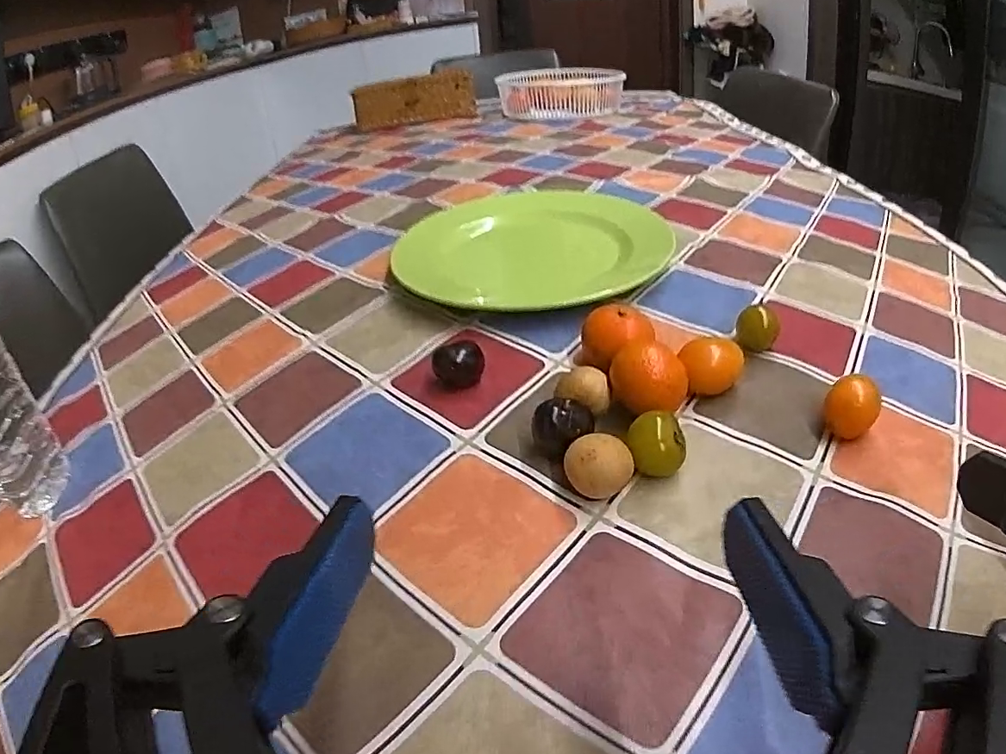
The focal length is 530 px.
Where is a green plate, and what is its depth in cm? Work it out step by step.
Location: (556, 249)
Endpoints: (392, 251), (674, 251)
Apparent size = 674 − 392 = 282 px
True size ≈ 21.5 cm
Distance from the camera = focal length × true size / apparent size = 530 × 21.5 / 282 = 40.4 cm
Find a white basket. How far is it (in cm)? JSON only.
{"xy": [542, 93], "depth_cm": 88.4}
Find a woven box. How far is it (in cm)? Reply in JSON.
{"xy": [441, 93], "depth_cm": 95.3}
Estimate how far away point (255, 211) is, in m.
0.611
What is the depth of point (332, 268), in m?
0.435
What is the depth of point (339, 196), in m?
0.607
